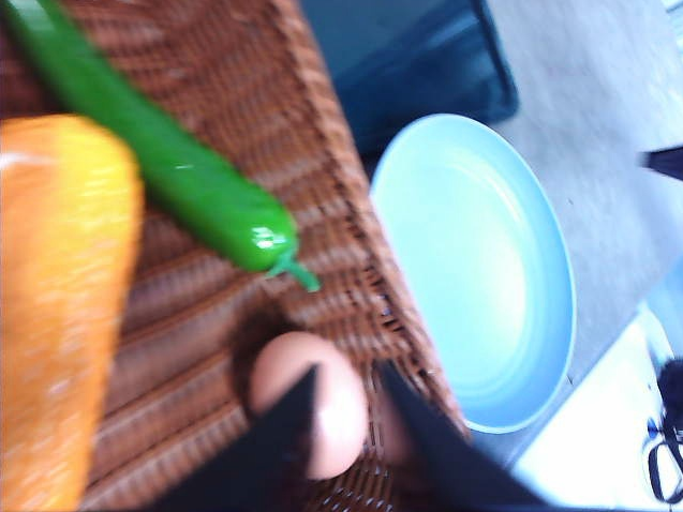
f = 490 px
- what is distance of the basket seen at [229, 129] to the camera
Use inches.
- Roughly 8.7 inches
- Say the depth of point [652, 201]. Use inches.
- Roughly 22.2 inches
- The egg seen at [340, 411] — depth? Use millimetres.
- Roughly 191 millimetres
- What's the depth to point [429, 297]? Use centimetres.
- Roughly 30.3 centimetres
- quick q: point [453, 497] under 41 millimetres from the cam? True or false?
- False
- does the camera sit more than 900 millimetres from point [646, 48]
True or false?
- False
